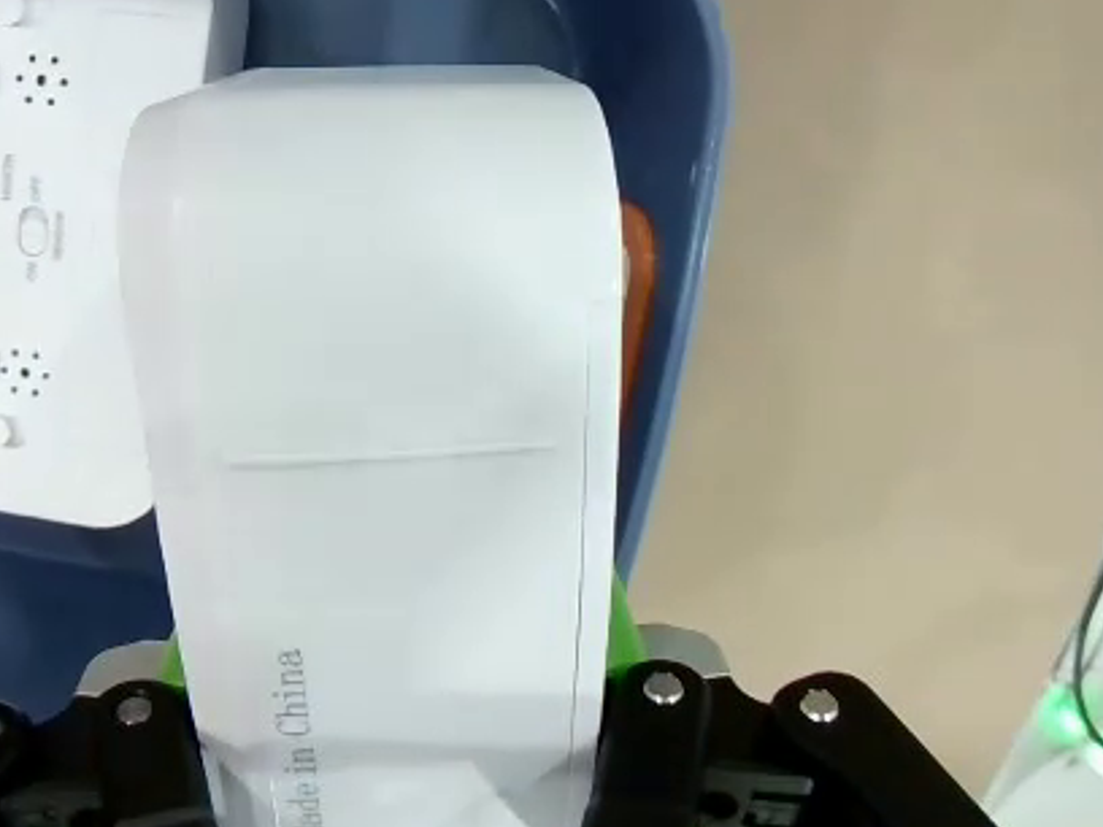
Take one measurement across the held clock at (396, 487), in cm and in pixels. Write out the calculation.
Real span ≈ 4.5 cm
Edge pixels: (157, 512), (619, 465)
Span in the image = sqrt((619 - 157)^2 + (512 - 465)^2) = 464 px
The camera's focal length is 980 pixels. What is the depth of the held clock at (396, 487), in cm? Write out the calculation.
Distance from the camera = focal length * real span / span in the image = 980 * 4.5 / 464 = 9.5 cm
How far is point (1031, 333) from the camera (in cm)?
27.1
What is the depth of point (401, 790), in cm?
10.3
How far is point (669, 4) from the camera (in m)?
0.167
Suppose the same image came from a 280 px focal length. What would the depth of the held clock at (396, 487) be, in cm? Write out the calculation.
Distance from the camera = focal length * real span / span in the image = 280 * 4.5 / 464 = 2.7 cm
